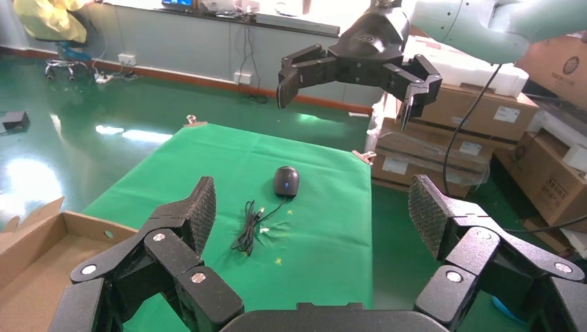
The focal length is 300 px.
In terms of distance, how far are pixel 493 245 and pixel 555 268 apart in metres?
0.02

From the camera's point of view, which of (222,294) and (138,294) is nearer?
(222,294)

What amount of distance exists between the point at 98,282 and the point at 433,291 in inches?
3.63

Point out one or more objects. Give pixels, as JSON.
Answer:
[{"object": "mouse", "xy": [286, 181]}]

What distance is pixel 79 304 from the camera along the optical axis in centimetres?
7.7

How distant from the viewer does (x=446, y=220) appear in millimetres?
118

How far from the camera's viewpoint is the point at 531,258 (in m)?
0.10

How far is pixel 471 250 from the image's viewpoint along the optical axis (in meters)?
0.10

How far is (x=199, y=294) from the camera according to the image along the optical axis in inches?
3.15

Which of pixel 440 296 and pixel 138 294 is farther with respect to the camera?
pixel 138 294

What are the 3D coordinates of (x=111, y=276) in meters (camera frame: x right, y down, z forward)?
(-0.056, 0.033, 0.091)

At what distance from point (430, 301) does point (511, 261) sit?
0.05 meters

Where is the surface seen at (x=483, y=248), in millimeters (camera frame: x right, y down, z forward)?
(61, 26, 97)

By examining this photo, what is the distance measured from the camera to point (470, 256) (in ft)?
0.31

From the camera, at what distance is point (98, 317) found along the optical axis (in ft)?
0.25

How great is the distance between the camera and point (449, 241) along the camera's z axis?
0.12 m
